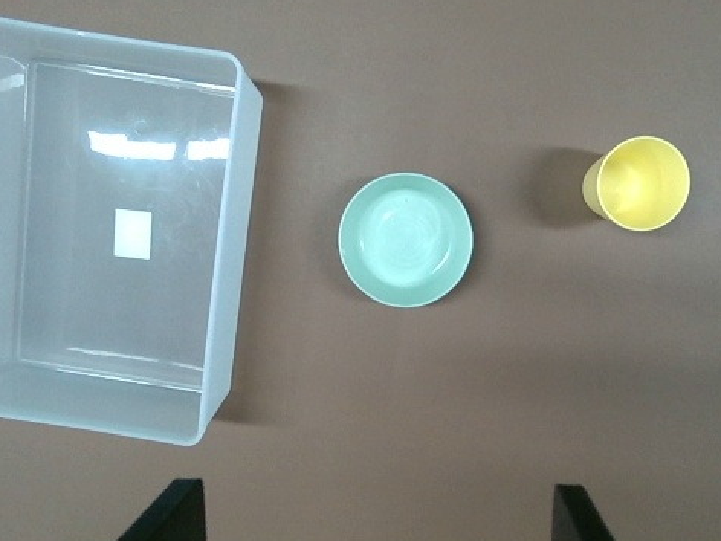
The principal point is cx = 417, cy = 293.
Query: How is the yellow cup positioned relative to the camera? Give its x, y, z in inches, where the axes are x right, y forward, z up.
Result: (8.1, 21.8, 3.9)
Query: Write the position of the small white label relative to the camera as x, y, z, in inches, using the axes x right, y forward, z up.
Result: (-10.9, 22.4, 2.6)
